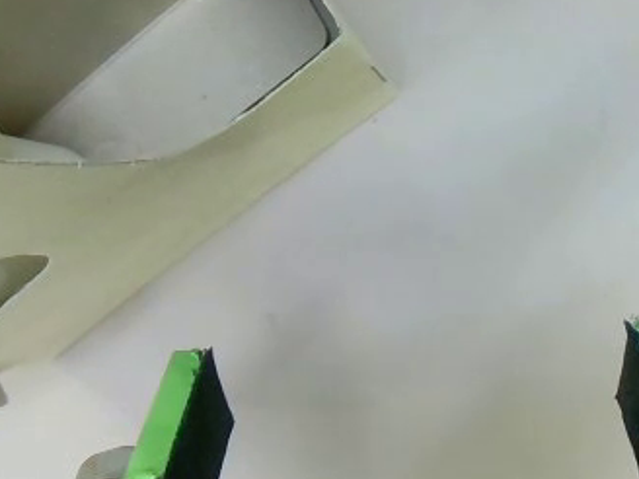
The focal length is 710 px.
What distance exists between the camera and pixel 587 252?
0.226 meters

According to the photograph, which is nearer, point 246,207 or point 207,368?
point 207,368

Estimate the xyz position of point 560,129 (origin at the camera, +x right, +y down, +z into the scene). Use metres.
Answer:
(0.081, -0.037, 0.228)

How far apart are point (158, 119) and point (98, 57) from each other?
3.6 centimetres

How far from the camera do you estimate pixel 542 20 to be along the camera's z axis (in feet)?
0.750

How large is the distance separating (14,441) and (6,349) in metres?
0.071

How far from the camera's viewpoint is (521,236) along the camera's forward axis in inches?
9.14

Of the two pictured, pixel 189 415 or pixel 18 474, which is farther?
pixel 18 474

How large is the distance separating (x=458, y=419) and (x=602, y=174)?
0.098 metres

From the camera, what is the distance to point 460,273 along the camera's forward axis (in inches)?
9.37

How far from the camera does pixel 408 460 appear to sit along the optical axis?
0.244 m

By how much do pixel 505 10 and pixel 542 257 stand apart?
88mm

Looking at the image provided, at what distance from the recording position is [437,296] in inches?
9.47

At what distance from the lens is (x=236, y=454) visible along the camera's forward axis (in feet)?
0.859

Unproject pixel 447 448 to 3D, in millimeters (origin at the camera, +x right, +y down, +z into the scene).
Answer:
(43, 75, 240)

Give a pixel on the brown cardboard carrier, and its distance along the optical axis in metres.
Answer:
[80,139], 0.278 metres

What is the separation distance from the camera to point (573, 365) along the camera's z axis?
0.228m
